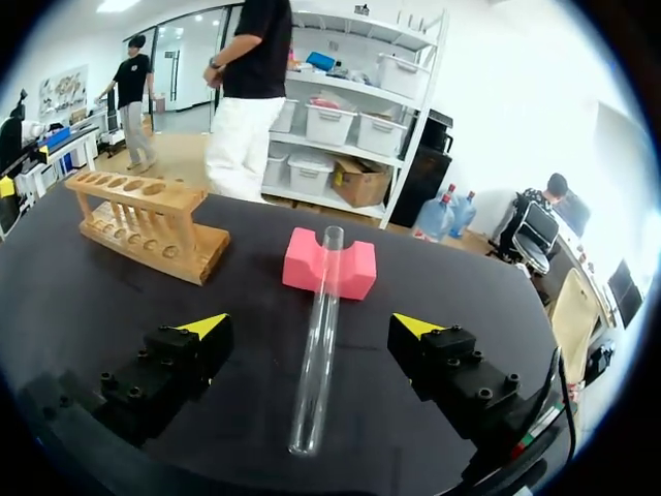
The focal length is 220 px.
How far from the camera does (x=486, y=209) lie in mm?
1807

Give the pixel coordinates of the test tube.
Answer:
[317, 341]

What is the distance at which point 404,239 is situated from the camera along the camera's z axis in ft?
0.978

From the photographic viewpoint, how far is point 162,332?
0.063 metres

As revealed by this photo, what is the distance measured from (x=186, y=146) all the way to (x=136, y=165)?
0.799 meters

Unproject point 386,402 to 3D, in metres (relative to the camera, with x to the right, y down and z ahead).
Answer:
(0.054, 0.126, 0.129)

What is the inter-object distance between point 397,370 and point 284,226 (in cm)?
20.3

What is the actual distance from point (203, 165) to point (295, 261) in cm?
237.8

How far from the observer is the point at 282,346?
0.155m

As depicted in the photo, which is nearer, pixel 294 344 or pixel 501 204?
pixel 294 344

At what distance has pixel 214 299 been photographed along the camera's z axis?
173 mm

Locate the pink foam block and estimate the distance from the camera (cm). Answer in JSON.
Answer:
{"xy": [357, 273], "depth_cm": 18.1}

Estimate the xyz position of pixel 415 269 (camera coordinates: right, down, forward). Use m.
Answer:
(0.124, 0.036, 0.254)

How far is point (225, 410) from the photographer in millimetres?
105

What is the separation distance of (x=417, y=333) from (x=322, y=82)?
135.0cm

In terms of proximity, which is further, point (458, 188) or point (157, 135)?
point (157, 135)

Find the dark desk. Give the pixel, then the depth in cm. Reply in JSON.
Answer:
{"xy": [434, 284], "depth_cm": 23.9}

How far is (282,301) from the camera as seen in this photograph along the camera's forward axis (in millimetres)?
188

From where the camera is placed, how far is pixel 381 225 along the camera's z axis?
1.607m

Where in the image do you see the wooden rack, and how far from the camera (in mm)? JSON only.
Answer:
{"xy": [150, 222], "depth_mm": 201}

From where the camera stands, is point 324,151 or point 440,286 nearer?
point 440,286
